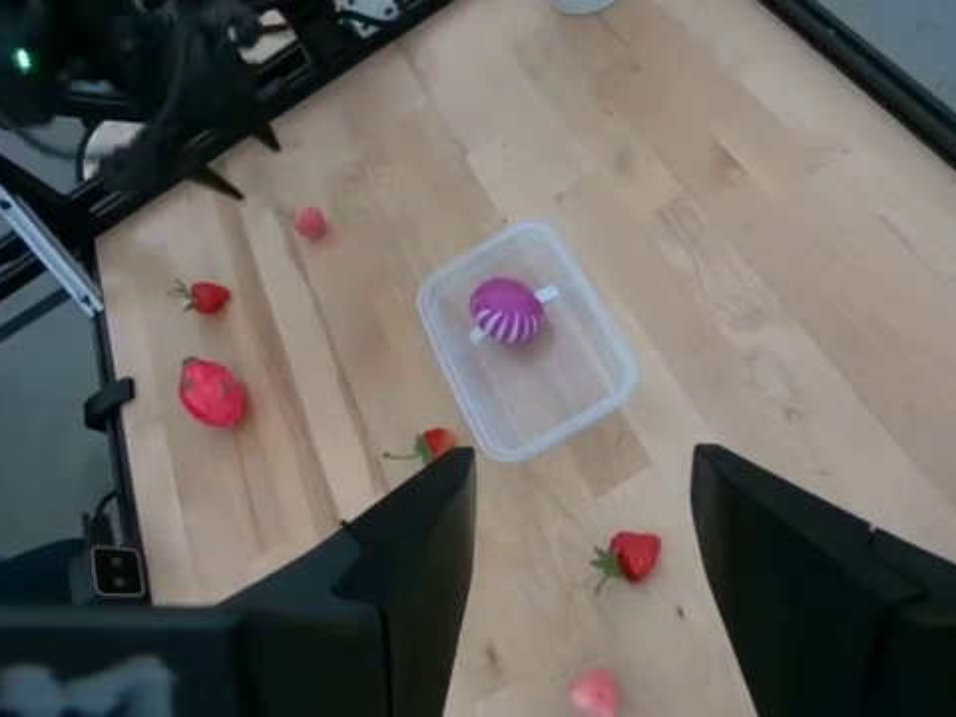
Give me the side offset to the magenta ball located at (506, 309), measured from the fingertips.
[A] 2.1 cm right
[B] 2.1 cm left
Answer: [B] 2.1 cm left
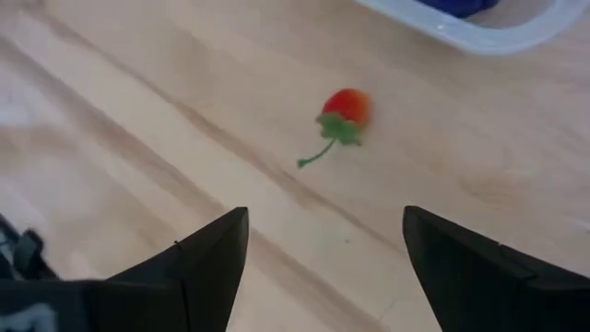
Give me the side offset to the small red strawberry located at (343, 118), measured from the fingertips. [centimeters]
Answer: 1.4 cm right
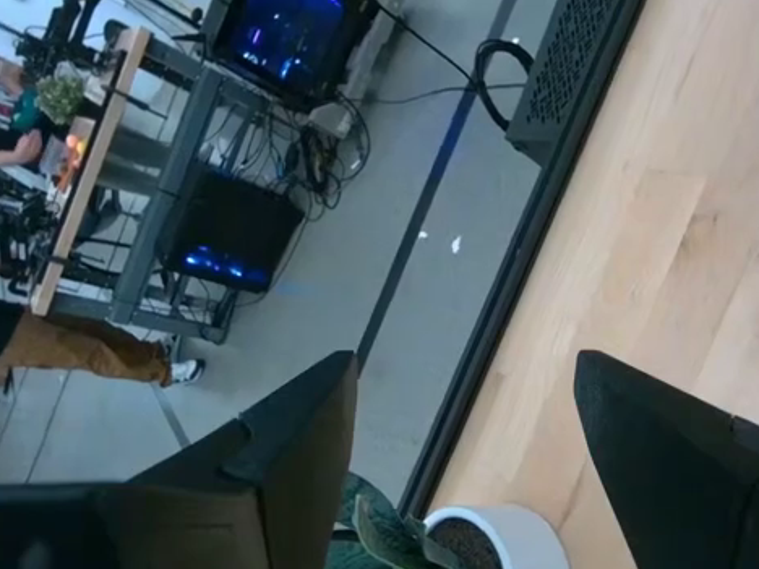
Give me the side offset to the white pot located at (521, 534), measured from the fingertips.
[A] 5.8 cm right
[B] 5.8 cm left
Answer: [A] 5.8 cm right
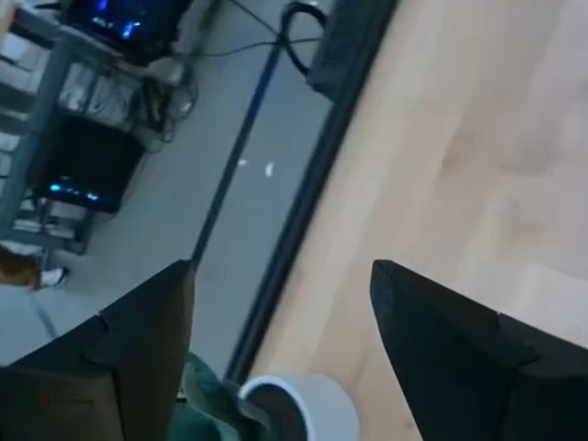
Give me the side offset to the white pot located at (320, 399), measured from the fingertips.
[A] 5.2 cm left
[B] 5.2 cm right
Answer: [B] 5.2 cm right
